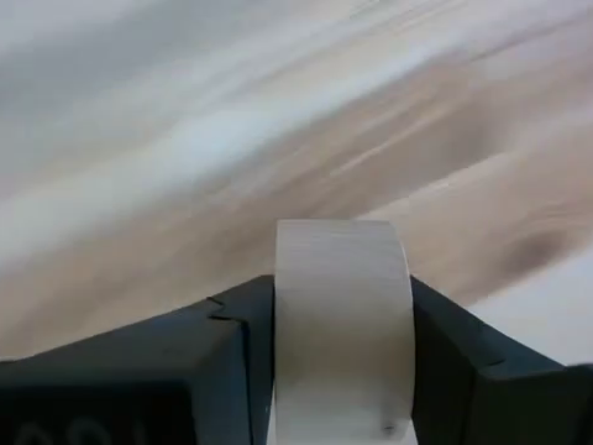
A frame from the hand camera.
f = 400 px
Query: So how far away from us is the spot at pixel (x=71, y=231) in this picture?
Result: around 12.0 cm
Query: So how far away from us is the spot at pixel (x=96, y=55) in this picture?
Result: around 12.2 cm
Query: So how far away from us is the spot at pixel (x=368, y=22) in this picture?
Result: around 13.5 cm
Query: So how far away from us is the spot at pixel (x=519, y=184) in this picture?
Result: around 14.3 cm
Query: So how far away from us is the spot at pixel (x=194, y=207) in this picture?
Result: around 12.5 cm
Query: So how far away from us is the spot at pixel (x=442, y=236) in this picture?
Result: around 13.8 cm
